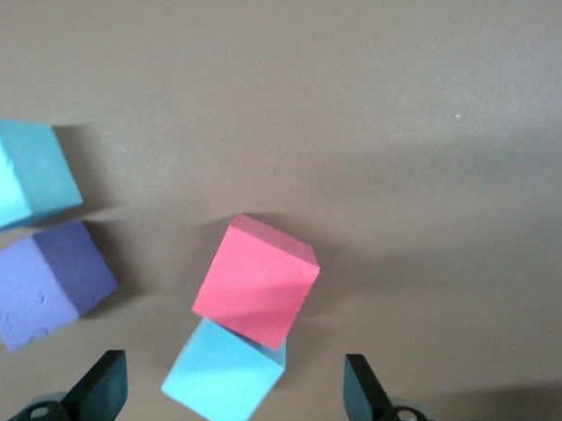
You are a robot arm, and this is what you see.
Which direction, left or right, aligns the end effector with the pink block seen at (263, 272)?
right
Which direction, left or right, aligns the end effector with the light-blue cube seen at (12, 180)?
left
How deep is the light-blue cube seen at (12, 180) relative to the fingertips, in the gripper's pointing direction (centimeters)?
6.5
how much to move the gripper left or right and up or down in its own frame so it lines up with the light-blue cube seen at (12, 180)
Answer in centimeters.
13.8 to the left / 8.8 up
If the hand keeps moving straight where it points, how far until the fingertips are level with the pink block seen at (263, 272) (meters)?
0.058
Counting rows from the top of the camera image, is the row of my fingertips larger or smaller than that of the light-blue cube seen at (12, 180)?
larger
